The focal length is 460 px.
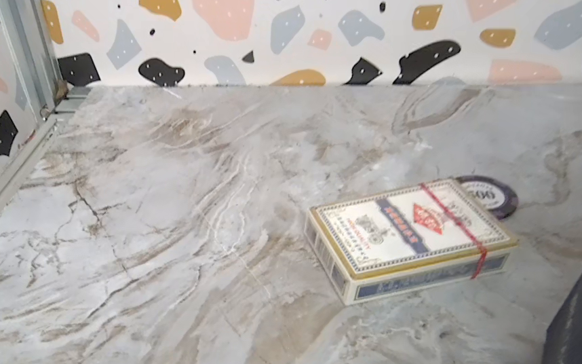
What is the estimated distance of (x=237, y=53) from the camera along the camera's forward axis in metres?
0.445

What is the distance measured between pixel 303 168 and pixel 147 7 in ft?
0.657

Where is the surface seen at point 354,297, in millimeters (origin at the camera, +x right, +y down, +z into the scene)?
(32, 59, 255)

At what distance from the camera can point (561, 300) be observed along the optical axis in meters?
0.270

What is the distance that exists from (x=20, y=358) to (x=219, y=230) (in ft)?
0.474

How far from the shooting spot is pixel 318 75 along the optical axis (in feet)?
1.518

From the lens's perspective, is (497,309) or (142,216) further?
(142,216)

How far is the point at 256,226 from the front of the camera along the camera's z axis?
30.5 centimetres

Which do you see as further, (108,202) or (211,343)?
(108,202)

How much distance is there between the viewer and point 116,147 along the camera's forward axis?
38.4 centimetres

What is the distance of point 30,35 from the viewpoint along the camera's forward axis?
1.355 ft

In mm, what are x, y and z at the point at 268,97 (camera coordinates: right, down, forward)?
(-26, -72, 462)

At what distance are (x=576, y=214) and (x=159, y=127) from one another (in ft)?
0.990

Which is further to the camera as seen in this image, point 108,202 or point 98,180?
point 98,180

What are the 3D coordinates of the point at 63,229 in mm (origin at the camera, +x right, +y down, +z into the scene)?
(-158, 29, 293)

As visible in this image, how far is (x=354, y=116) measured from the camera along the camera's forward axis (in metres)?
0.428

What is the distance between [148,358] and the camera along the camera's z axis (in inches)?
8.51

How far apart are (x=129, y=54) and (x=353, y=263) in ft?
0.990

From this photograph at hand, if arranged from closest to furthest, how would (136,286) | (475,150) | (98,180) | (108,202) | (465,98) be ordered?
1. (136,286)
2. (108,202)
3. (98,180)
4. (475,150)
5. (465,98)

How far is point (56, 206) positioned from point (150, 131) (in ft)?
0.391

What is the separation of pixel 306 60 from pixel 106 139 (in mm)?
192

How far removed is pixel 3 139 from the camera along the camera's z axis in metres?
0.444

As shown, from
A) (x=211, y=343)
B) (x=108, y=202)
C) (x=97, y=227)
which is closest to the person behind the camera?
(x=211, y=343)
